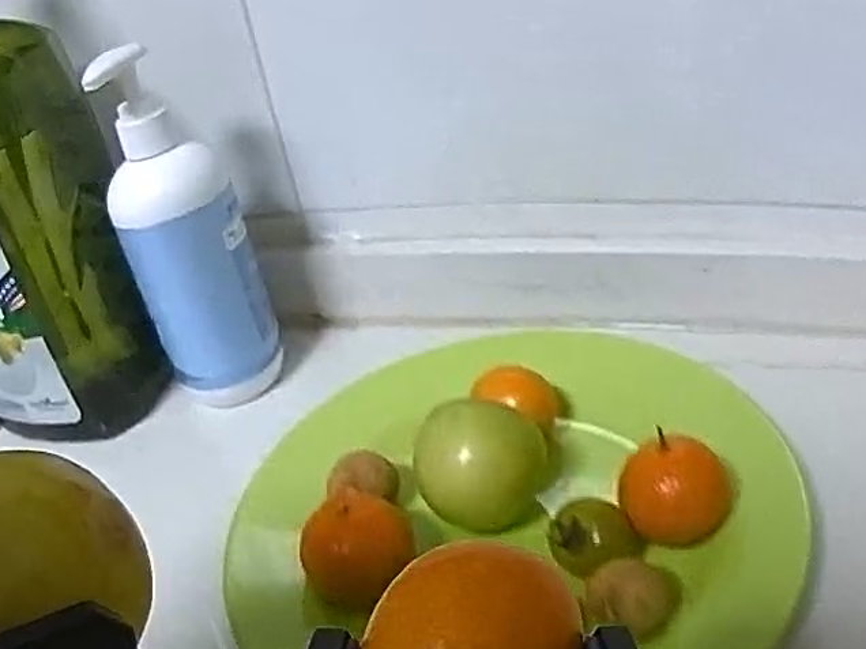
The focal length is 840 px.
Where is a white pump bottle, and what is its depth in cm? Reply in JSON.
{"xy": [187, 265], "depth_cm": 36.3}
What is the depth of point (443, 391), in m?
0.377
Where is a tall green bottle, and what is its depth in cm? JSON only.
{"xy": [17, 225], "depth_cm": 33.6}
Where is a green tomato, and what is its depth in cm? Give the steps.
Pixel: (479, 463)
Edges: (411, 464), (558, 460)
Span in pixels = √((558 − 411)² + (464 − 460)²) = 147 px
True span ≈ 5.4 cm
Depth = focal length × true span ÷ span in pixels = 840 × 5.4 ÷ 147 = 30.9 cm
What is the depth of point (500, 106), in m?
0.375
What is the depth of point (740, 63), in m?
0.330
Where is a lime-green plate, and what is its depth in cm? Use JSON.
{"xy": [759, 565], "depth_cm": 27.4}
